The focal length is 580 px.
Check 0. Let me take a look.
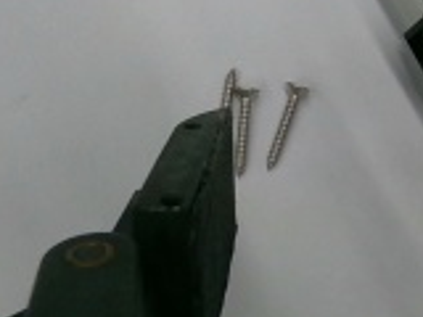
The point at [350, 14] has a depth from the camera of 157mm.
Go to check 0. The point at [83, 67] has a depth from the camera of 165mm.
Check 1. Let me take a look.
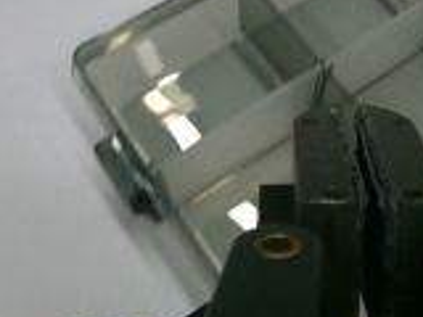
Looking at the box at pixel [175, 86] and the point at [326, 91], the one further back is the box at pixel [175, 86].
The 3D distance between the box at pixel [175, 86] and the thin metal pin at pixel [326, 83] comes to 66mm.
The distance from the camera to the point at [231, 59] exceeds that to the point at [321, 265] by 158mm.
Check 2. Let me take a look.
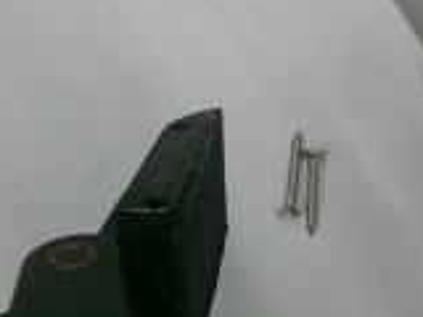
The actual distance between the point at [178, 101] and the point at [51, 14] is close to 48mm.
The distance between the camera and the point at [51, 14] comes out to 181mm.
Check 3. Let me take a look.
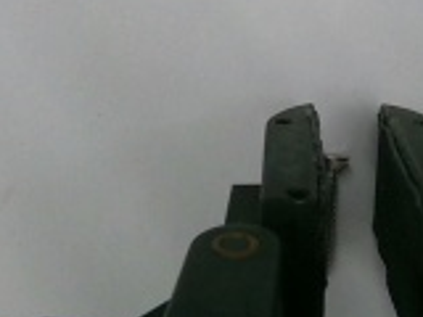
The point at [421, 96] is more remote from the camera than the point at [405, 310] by 27mm.
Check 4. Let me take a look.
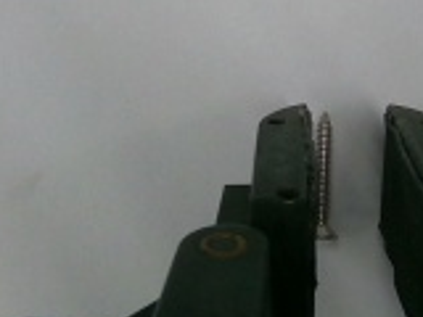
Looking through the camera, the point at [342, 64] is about 111mm away.
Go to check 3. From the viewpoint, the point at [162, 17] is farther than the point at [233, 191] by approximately 25mm.
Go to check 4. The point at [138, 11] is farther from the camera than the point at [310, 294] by 39mm.
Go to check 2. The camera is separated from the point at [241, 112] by 170mm.
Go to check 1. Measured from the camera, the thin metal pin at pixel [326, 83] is 182mm away.
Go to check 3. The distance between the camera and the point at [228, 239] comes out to 74mm.
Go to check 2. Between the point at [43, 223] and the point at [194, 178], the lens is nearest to the point at [194, 178].
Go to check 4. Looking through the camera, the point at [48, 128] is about 121mm away.
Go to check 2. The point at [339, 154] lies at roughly 164mm from the camera.
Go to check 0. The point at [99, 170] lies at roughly 164mm from the camera.
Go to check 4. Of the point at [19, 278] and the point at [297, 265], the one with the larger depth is the point at [19, 278].
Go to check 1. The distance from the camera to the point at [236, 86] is 224mm.
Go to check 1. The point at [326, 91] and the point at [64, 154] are 98mm apart.
